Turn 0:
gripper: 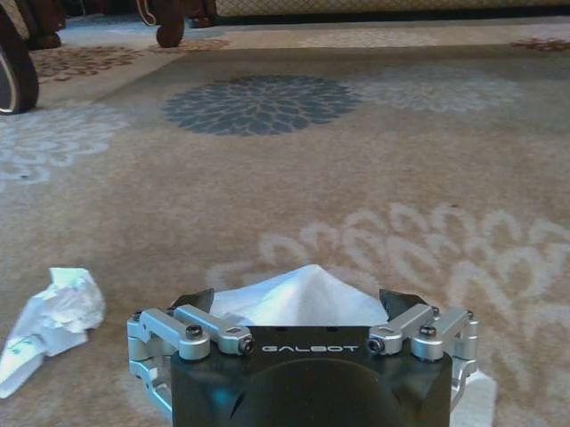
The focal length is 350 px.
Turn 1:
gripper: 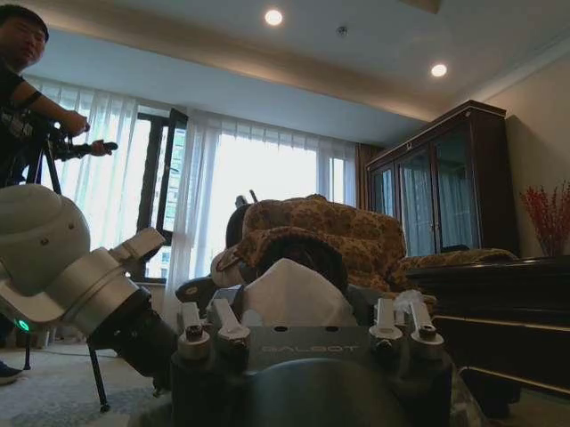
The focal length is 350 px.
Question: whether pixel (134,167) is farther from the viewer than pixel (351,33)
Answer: Yes.

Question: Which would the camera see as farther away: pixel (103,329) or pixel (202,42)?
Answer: Pixel (202,42).

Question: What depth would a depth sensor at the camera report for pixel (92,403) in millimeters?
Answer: 1296mm.

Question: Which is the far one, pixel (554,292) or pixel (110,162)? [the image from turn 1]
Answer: Pixel (110,162).

